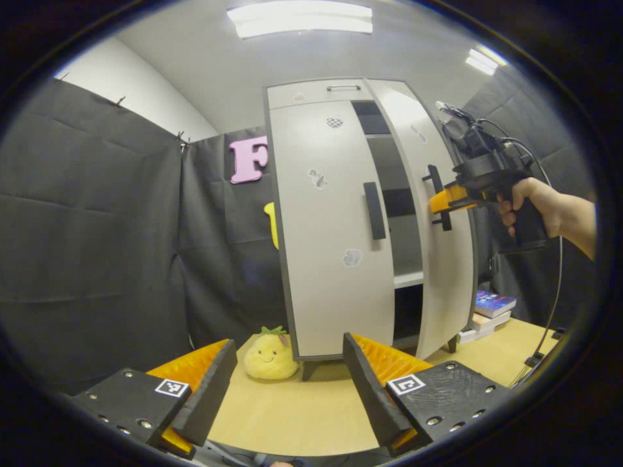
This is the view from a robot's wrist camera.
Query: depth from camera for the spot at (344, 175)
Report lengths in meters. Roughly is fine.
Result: 0.51 meters
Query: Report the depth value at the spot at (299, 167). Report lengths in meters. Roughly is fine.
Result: 0.52 meters
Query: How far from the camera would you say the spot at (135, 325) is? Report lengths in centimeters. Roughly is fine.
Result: 55 centimeters
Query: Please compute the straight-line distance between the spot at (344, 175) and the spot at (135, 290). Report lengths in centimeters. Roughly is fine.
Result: 94 centimeters
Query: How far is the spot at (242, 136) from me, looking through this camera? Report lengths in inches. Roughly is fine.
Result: 46 inches
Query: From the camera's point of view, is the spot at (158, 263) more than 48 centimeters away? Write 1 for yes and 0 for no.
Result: 1
